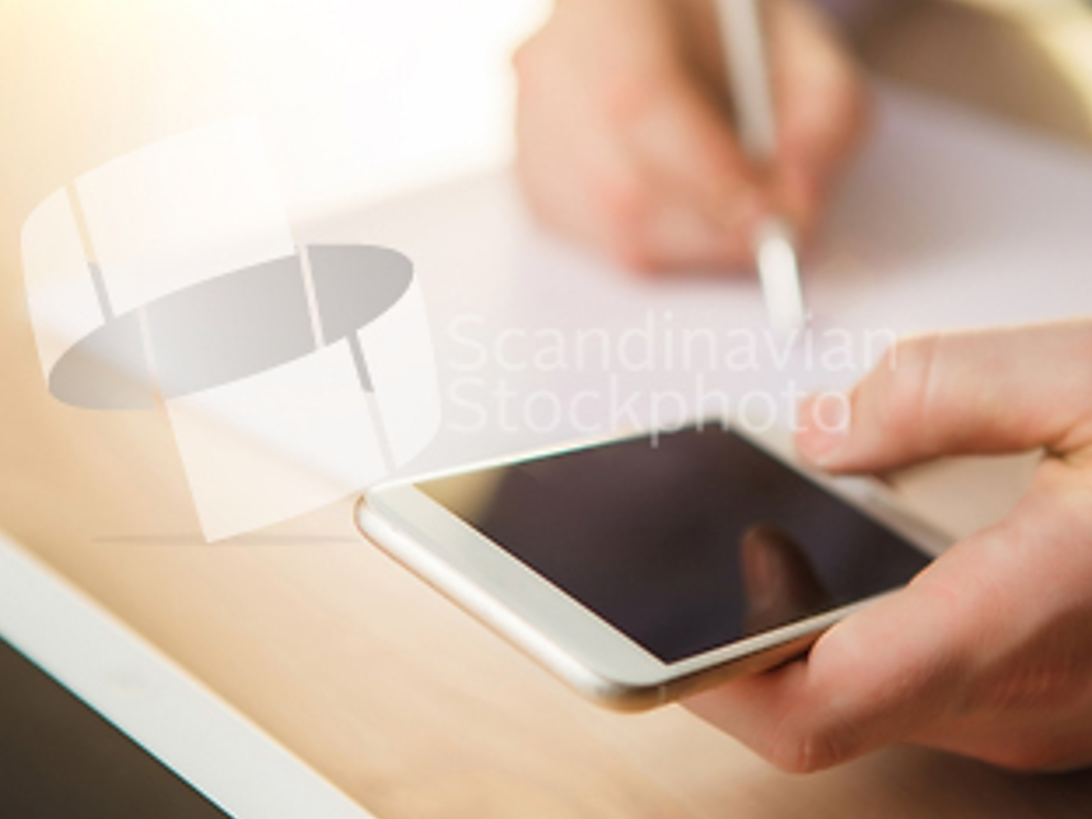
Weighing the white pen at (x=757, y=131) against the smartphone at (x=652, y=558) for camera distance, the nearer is the smartphone.
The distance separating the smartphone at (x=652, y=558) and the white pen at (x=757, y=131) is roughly 26.8 cm.
